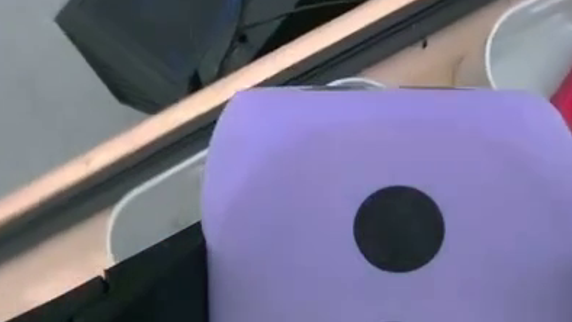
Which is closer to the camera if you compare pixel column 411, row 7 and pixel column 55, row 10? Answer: pixel column 411, row 7
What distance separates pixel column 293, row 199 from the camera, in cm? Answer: 8.8
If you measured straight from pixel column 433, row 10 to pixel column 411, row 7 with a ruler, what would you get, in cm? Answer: 1.3
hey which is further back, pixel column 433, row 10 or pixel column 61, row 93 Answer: pixel column 61, row 93
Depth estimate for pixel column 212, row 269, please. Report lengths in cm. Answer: 9.3
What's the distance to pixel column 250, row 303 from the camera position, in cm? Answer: 9.0
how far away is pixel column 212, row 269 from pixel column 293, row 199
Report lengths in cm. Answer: 2.1
